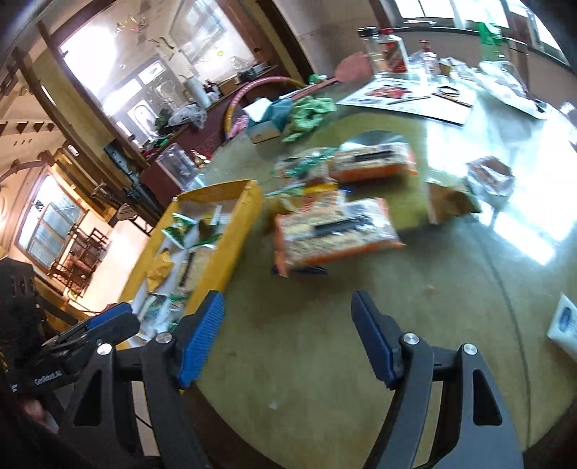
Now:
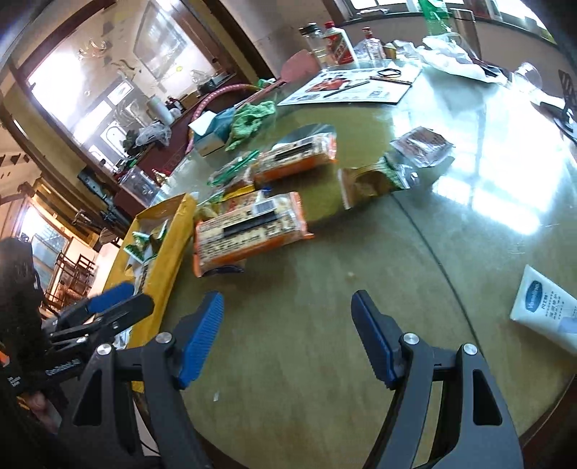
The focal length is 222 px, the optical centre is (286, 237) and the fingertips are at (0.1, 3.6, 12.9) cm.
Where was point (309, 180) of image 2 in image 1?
[383, 187]
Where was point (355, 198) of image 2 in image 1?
[441, 215]
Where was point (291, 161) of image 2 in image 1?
[372, 165]
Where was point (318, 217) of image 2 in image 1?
[401, 228]
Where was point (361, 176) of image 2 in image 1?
[449, 195]
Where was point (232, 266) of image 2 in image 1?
[319, 268]
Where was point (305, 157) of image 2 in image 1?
[387, 164]
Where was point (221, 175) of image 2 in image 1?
[298, 167]
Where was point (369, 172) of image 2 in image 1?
[455, 192]
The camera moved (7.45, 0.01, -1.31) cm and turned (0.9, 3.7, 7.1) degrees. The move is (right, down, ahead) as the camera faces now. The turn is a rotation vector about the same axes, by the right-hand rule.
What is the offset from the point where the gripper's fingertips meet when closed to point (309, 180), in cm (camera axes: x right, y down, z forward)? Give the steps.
Match in image 1: (383, 187)
Lens distortion: too large to triangulate
Estimated depth ≈ 28.3 cm
Right of the camera ≈ 3.0 cm
Down from the camera ≈ -7.5 cm
Offset = (right, down, depth) − fingertips = (3.0, -7.5, 28.3) − (0.1, 3.6, 12.9) = (2.9, -11.1, 15.4) cm
If I closed now, would that point be between the fingertips? no
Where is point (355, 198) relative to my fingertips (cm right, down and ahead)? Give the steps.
Match in image 1: (441, 215)
Lens distortion: too large to triangulate
Estimated depth ≈ 20.8 cm
Right of the camera ≈ 6.8 cm
Down from the camera ≈ -3.8 cm
Offset = (right, down, depth) − fingertips = (6.8, -3.8, 20.8) − (0.1, 3.6, 12.9) = (6.7, -7.4, 7.9) cm
If I closed now, would that point be between the fingertips? no
